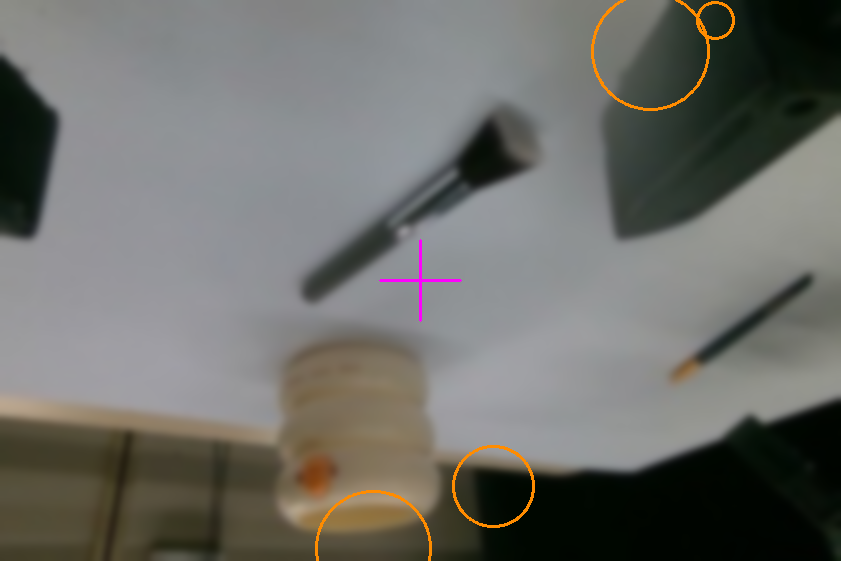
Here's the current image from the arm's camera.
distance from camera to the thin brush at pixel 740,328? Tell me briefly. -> Looks like 390 millimetres.
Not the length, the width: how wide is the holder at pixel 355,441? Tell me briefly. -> About 96 millimetres.
